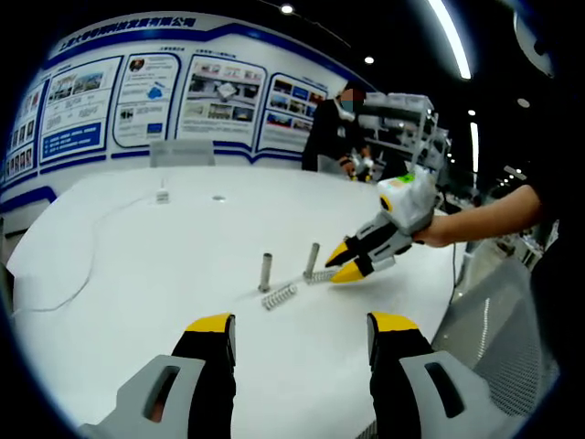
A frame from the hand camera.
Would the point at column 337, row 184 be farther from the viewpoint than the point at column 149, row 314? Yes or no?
yes
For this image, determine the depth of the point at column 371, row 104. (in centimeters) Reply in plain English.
Its depth is about 222.6 cm.
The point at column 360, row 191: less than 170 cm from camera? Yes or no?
yes
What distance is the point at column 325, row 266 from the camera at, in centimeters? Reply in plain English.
It's about 30.5 cm away.
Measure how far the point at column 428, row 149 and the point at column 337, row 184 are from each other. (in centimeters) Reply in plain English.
That's roughly 234.3 cm.
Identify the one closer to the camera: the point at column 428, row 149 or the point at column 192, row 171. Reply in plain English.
Should be the point at column 192, row 171.
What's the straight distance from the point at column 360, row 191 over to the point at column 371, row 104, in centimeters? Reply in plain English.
I'd say 197.5 cm.
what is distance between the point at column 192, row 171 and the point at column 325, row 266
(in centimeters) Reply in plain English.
Roughly 81.9 cm in a straight line.
